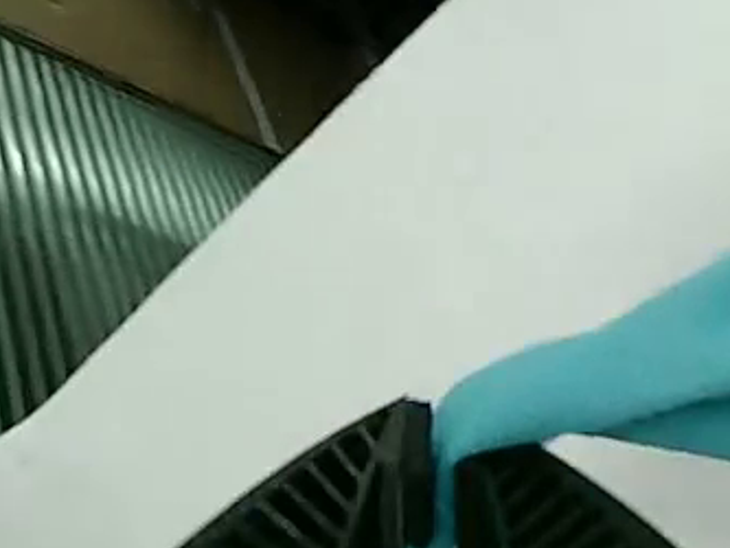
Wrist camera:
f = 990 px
(1) Is pixel <621, 209> less than 20 cm away from where the picture was taken?
Solution: No.
(2) For the log: distance between pixel <391, 467> and pixel <680, 505> (cm)? Digits only.
Solution: 28.3
(3) Between pixel <555, 117> and pixel <165, 516>, which is nearer the lens?
Solution: pixel <555, 117>
(4) distance from camera to pixel <652, 167> (cm)? Digits only.
Solution: 41.7
(5) camera to pixel <481, 358> distance pls
(Unit: cm) Digits only.
Solution: 45.0
(6) Please identify which of pixel <680, 505> and pixel <391, 467> is nearest the camera.
Solution: pixel <391, 467>
(7) How far apart are pixel <555, 117> and pixel <621, 209> in real space, point to point (cm)? Digits only.
Solution: 6.3
(8) What's the 3D distance pixel <481, 358> to pixel <652, 167> (cm)? Digits only.
Solution: 11.5
